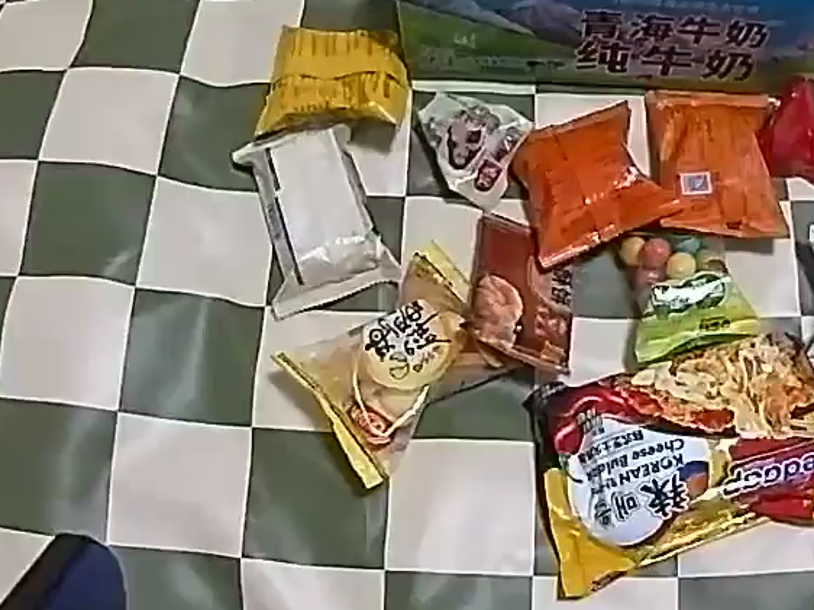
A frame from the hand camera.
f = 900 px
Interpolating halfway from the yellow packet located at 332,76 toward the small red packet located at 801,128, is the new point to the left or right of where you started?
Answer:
right
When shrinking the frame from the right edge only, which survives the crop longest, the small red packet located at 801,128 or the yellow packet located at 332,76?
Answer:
the yellow packet
